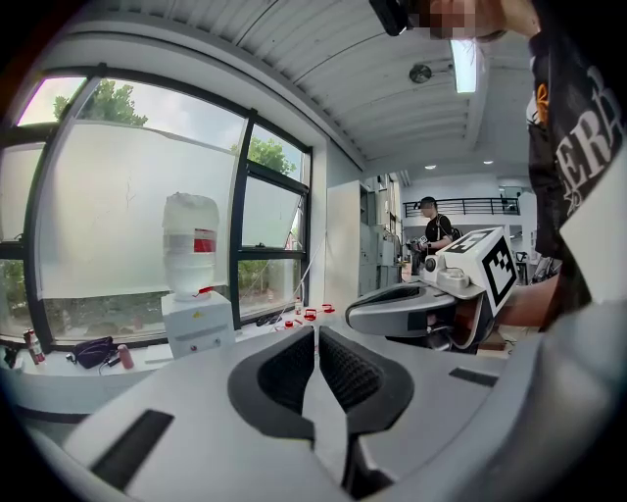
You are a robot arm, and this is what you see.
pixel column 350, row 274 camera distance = 153 cm
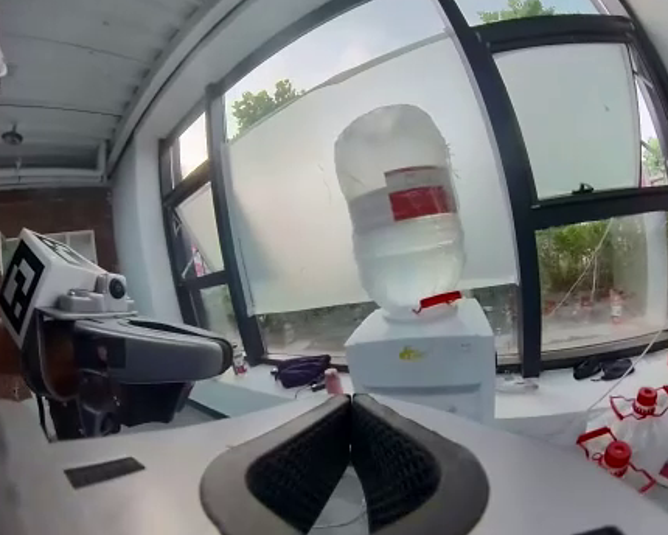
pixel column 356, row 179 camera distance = 50 cm
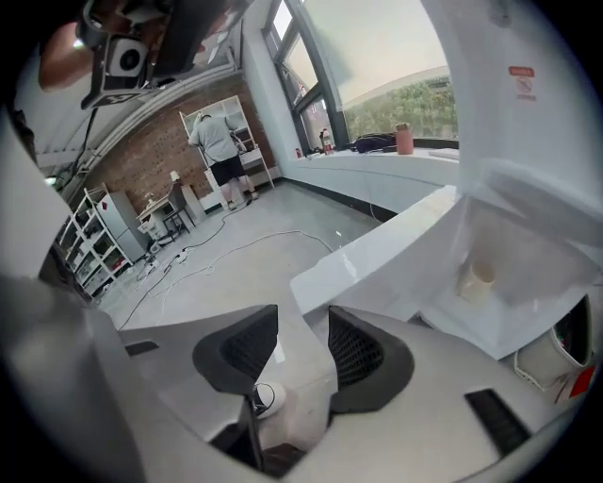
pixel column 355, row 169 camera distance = 79 cm
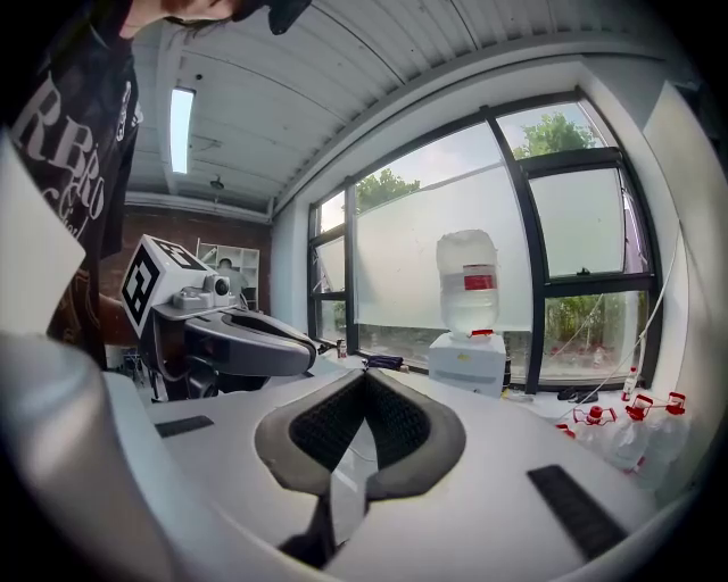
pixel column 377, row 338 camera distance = 179 cm
